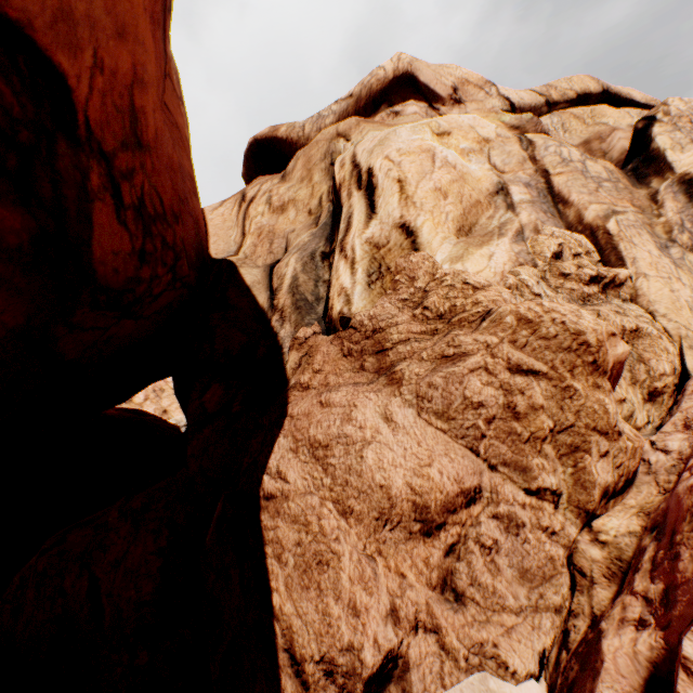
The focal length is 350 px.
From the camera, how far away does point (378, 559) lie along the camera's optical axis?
3027 mm

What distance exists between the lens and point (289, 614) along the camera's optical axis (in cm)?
302

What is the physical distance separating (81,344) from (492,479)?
5712mm

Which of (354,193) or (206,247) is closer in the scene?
(354,193)

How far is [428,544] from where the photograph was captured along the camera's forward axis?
3131 millimetres

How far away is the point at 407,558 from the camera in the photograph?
10.1 ft

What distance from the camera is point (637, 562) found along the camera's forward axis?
2.46 meters

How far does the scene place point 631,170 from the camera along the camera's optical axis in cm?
769

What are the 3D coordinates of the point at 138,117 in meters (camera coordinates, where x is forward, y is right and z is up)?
(4.50, -2.71, 2.98)

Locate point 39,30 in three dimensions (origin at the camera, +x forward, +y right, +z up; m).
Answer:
(3.16, -2.80, 2.88)

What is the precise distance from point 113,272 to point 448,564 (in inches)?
213

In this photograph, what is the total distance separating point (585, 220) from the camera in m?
5.57

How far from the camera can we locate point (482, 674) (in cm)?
276

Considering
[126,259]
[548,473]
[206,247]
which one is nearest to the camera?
[548,473]

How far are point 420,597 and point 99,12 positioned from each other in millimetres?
6410

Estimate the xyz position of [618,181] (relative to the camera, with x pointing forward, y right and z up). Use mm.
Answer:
(6613, 5198, 3152)

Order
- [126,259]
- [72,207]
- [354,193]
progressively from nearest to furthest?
[72,207] → [126,259] → [354,193]

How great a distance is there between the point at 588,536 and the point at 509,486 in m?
0.73

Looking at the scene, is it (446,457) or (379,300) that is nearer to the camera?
(446,457)

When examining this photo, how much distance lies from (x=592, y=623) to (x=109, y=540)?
6028 millimetres

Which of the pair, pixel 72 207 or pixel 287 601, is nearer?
pixel 287 601

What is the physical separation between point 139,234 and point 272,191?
176 inches

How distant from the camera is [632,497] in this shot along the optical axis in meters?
3.13
